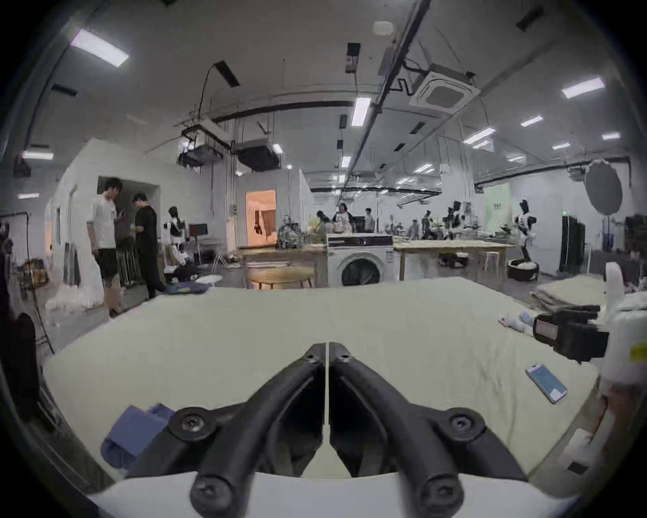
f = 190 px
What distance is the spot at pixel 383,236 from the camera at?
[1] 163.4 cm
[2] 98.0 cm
1
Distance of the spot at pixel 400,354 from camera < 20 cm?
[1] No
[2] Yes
1
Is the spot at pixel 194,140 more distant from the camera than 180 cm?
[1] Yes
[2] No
1
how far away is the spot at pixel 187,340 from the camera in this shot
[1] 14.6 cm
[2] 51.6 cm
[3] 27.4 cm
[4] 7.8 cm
2
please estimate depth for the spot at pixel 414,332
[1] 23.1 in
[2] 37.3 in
1
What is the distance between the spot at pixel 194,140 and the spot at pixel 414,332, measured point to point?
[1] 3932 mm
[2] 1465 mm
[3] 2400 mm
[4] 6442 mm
4
